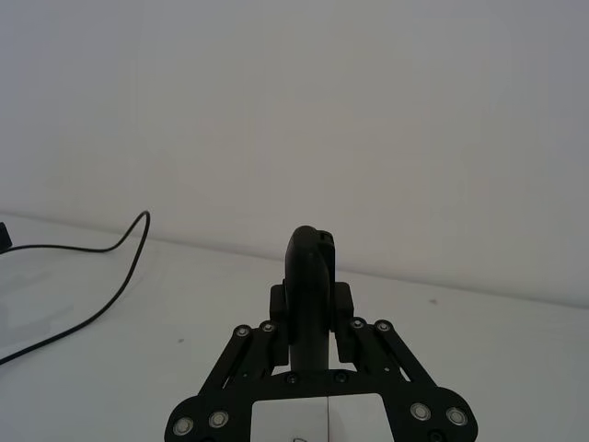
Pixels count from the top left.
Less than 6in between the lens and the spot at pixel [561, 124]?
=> no
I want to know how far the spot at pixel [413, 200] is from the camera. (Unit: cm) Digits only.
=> 39.4
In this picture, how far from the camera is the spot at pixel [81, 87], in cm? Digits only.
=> 44.8
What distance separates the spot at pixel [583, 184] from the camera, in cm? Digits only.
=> 34.3
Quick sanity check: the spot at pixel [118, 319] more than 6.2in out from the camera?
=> yes
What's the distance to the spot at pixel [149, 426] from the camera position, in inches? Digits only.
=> 10.4
